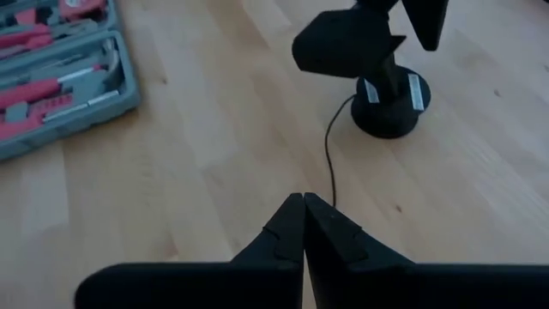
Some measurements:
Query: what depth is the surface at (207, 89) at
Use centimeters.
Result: 31.9 centimeters
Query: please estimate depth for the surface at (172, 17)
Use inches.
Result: 15.1 inches
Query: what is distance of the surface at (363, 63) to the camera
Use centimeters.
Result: 17.4 centimeters
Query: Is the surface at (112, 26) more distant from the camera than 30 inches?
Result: no
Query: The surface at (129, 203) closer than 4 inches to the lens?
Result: no
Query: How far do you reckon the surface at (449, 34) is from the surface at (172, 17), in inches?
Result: 14.2 inches
